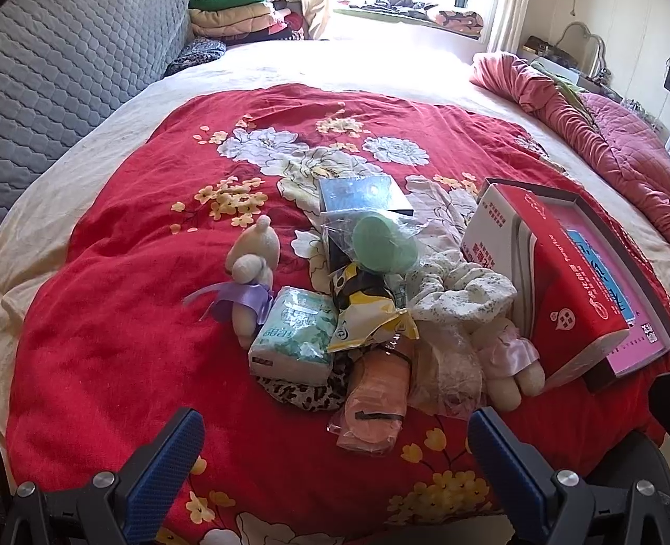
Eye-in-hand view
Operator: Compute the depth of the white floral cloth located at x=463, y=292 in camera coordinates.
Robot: 21.3 cm
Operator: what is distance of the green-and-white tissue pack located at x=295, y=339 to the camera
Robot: 20.0 cm
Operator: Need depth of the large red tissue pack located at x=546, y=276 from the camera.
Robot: 21.2 cm
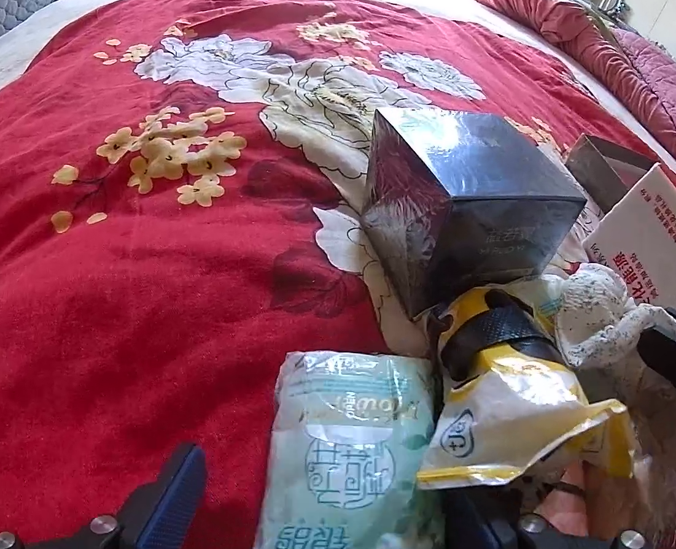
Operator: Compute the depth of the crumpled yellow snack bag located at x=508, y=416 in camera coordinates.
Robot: 8.5 cm
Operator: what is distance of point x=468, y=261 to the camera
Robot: 14.7 cm
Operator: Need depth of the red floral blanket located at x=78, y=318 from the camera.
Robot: 12.3 cm
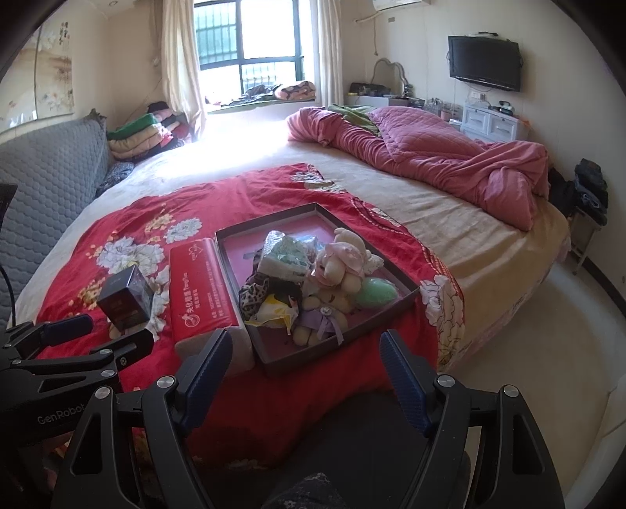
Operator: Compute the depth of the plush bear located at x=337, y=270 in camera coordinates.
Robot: 25.8 cm
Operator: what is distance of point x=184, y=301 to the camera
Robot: 23.5 cm
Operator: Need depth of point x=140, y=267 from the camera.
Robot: 42.6 cm
